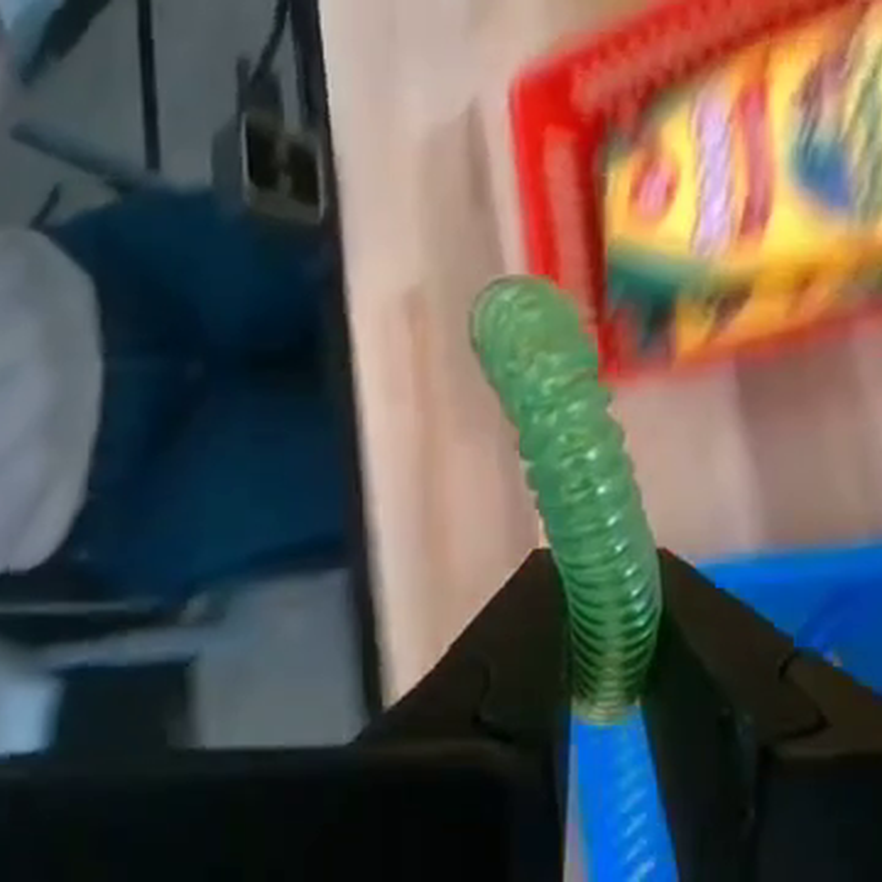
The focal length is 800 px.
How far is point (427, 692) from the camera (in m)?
0.067
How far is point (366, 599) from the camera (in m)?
0.375
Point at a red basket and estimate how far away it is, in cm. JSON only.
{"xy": [586, 86], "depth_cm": 26.8}
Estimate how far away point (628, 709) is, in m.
0.093
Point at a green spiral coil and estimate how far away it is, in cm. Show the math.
Position in the image: (532, 344)
Opposite edges: (518, 277), (635, 702)
Size in pixels = √((635 - 518)² + (702 - 277)²) = 441 px
Actual size ≈ 4.9 cm
Distance from the camera = focal length · actual size / size in pixels = 800 · 4.9 / 441 = 8.9 cm
